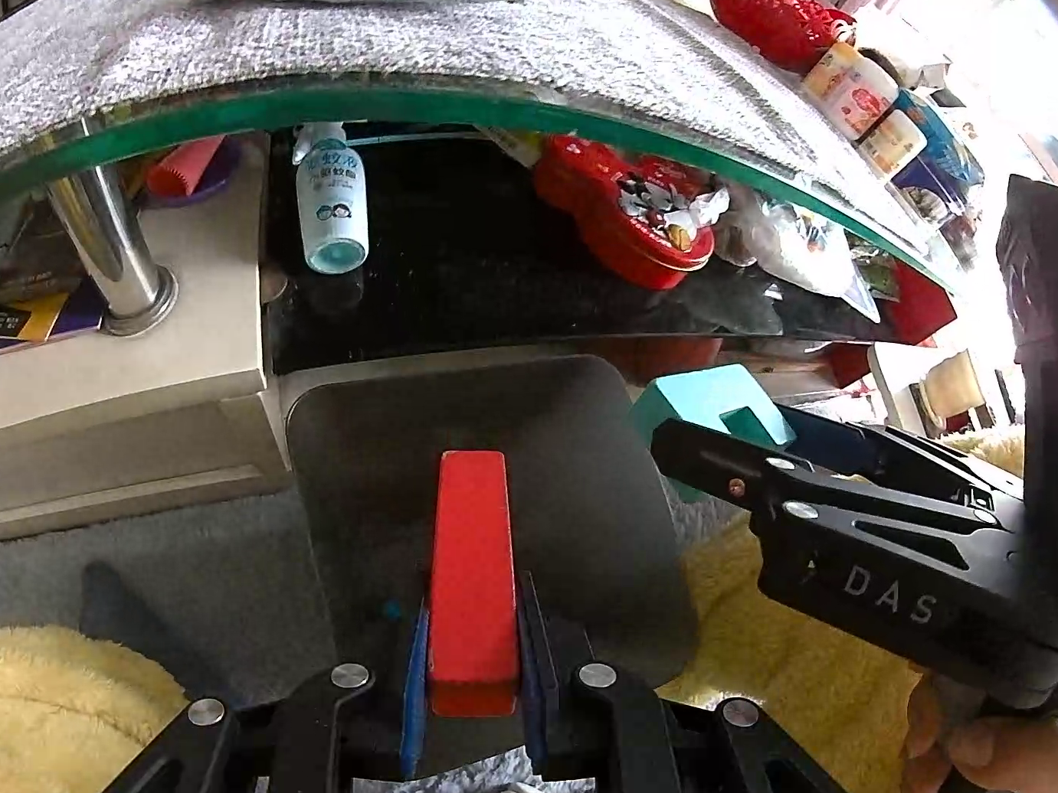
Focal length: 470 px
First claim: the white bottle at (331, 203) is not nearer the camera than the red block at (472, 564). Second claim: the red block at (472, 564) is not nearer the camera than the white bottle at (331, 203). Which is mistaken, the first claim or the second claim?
the second claim
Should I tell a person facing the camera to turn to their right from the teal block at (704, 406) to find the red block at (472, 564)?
yes
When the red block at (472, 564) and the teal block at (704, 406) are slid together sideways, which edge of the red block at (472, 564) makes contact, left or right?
right
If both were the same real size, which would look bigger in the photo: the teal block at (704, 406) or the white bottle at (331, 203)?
the teal block
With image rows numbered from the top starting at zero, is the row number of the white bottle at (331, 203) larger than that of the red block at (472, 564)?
no
